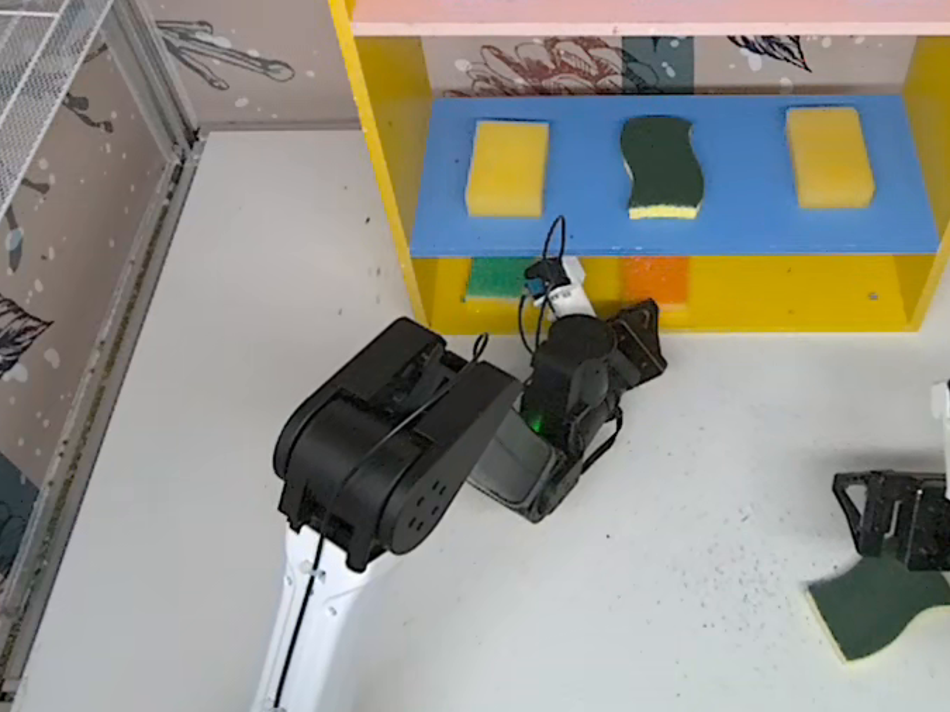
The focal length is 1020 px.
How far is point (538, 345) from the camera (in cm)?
81.9
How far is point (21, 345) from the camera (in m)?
0.971
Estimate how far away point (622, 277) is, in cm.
106.2
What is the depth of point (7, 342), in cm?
94.8
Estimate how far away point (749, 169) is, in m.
0.978
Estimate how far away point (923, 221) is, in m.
0.961
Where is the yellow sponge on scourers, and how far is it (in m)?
(832, 162), 0.977 m
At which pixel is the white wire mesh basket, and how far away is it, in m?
(14, 23), 0.890 m
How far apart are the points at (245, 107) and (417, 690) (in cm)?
72.8
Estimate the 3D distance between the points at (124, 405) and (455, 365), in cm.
52.2
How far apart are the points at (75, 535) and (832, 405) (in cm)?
70.4
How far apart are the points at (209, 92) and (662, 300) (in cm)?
61.8
